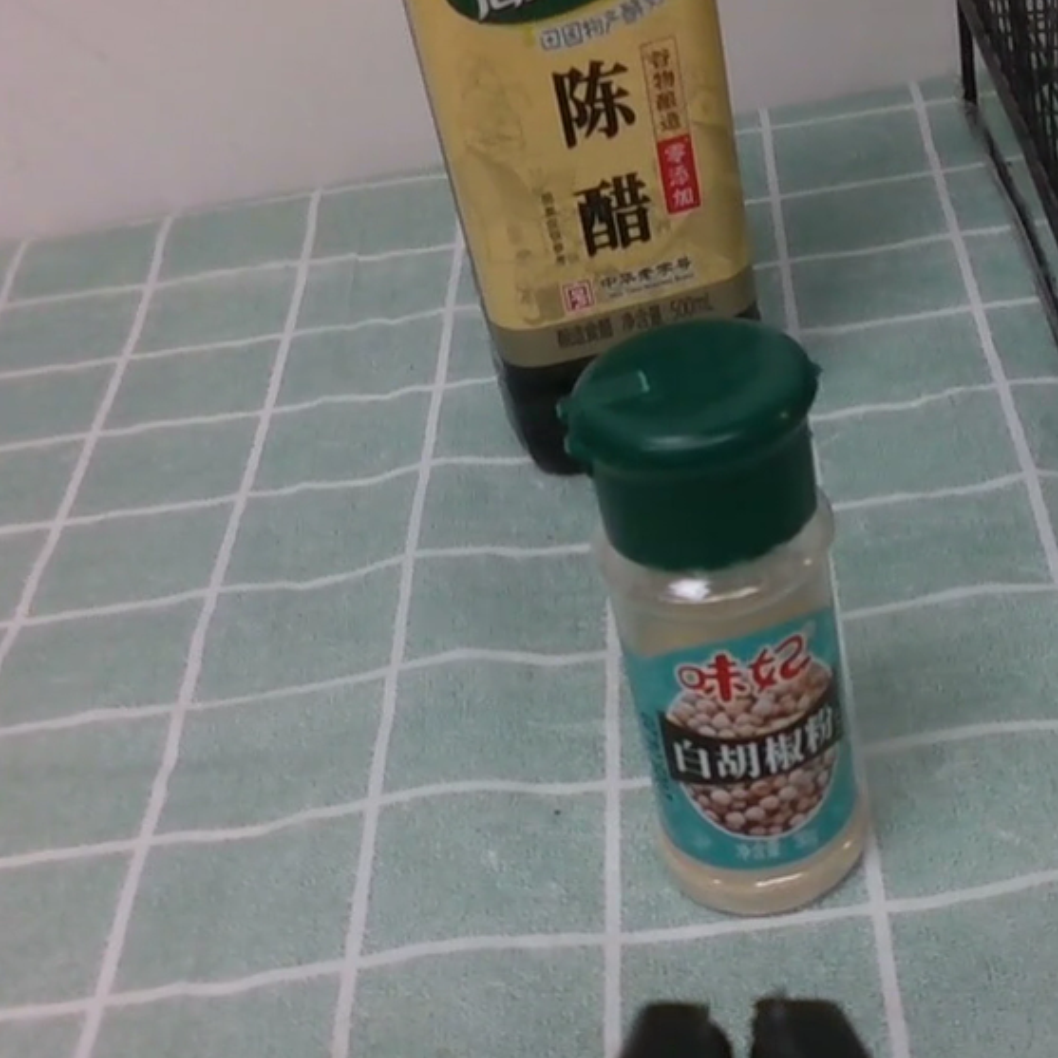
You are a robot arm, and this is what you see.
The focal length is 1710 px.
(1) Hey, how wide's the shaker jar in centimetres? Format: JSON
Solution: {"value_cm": 3.5}
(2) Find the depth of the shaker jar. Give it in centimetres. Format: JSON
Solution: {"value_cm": 26.7}
